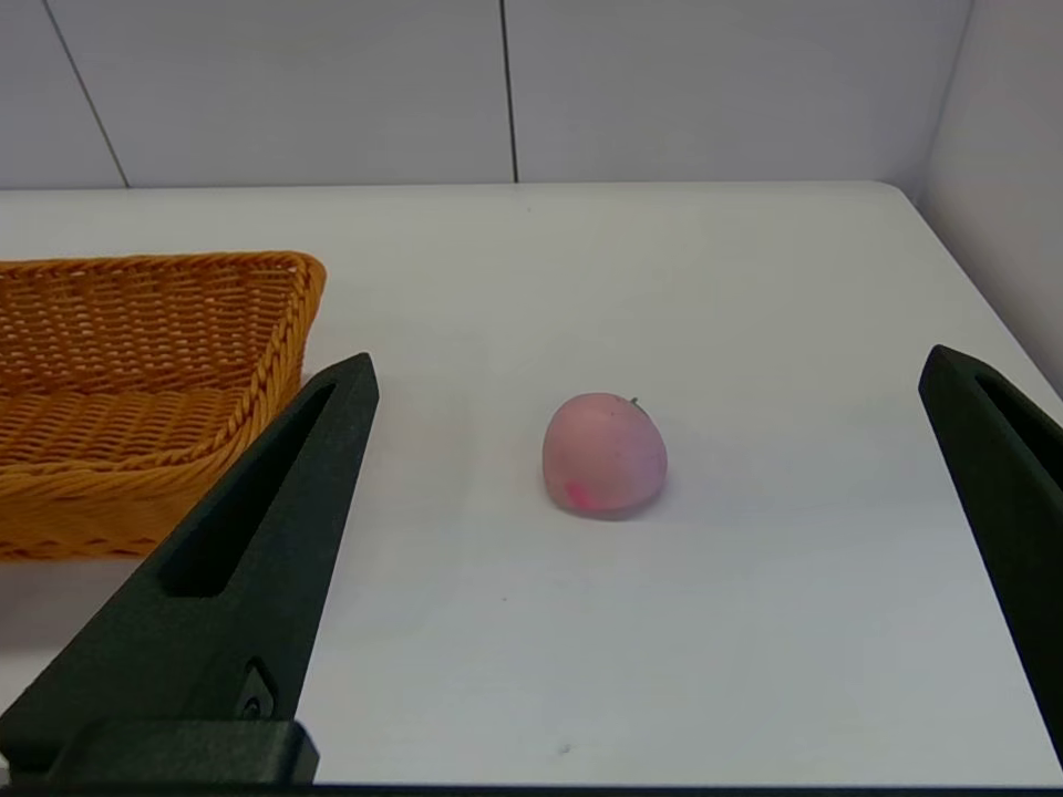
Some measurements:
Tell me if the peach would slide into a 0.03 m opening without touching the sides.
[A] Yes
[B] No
B
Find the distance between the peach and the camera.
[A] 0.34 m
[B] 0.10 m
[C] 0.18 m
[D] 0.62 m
A
